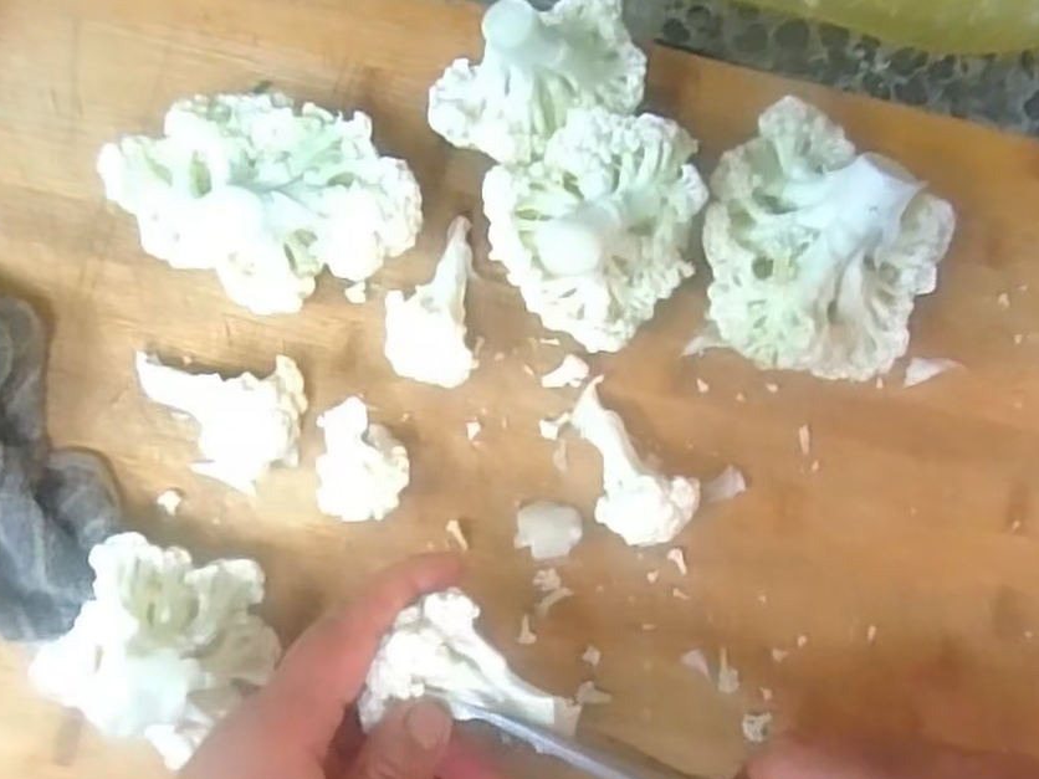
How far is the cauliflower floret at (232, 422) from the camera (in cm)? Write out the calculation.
Edge pixels: (139, 383), (304, 383)
Actual span ~ 5.9 cm
Apparent span = 304 - 139 = 165 px
Focal length ~ 960 px
Depth = focal length * actual span / apparent span = 960 * 5.9 / 165 = 34.3 cm
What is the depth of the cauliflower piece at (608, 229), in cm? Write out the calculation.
Edge pixels: (594, 107), (594, 351)
Actual span ~ 8.8 cm
Apparent span = 351 - 107 = 244 px
Depth = focal length * actual span / apparent span = 960 * 8.8 / 244 = 34.6 cm
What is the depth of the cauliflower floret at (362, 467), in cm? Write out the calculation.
Edge pixels: (357, 397), (357, 522)
Actual span ~ 4.4 cm
Apparent span = 522 - 397 = 125 px
Depth = focal length * actual span / apparent span = 960 * 4.4 / 125 = 33.8 cm
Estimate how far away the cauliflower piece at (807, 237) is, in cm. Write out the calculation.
Edge pixels: (824, 112), (756, 364)
Actual span ~ 9.3 cm
Apparent span = sqrt((824 - 756)**2 + (364 - 112)**2) = 261 px
Depth = focal length * actual span / apparent span = 960 * 9.3 / 261 = 34.2 cm
